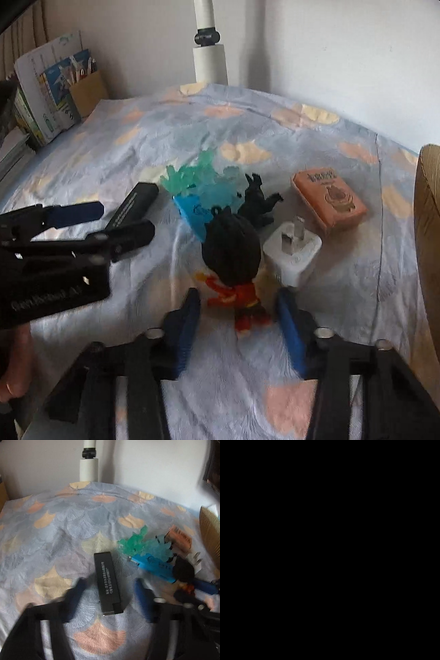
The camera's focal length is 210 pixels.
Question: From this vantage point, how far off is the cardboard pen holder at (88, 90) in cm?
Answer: 38.0 cm

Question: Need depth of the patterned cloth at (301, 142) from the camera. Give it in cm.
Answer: 22.7 cm

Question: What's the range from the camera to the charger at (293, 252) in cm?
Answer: 10.6 cm

